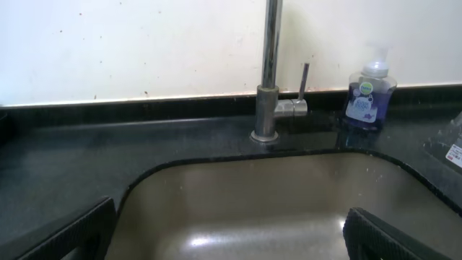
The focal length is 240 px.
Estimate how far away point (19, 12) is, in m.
0.39
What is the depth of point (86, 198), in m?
0.32
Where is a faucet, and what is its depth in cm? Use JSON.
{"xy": [273, 108], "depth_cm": 41.2}
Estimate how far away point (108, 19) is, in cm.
40.9
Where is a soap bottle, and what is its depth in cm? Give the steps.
Location: (372, 86)
Edges: (359, 127), (383, 47)
Size in the image = sqrt((383 - 359)^2 + (127 - 47)^2) = 84 px
True size: about 15.7 cm
Depth = focal length * true size / size in the image = 240 * 15.7 / 84 = 44.9 cm
